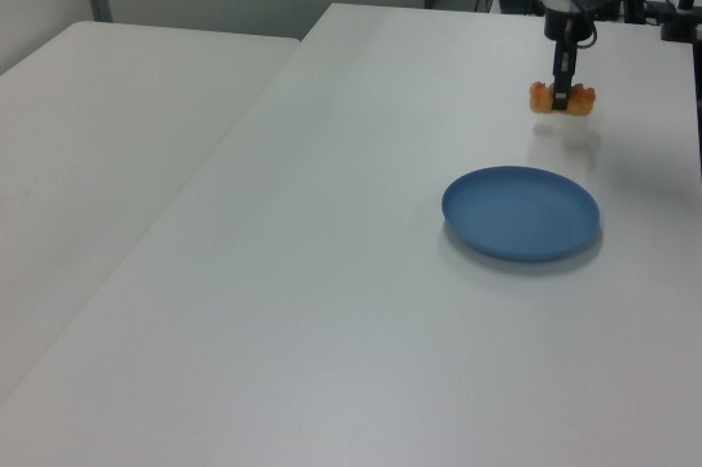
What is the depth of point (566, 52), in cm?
126.9
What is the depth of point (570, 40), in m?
1.256
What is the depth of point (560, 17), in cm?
124.3
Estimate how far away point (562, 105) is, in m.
1.337
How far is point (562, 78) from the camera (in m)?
1.273
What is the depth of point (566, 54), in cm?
127.2
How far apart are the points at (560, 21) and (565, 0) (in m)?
0.038
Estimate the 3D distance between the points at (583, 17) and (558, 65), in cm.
8.9
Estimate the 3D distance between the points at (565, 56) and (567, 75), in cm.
3.4
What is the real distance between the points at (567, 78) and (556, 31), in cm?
7.7
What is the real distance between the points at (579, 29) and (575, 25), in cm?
1.0
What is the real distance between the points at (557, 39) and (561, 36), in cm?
0.8
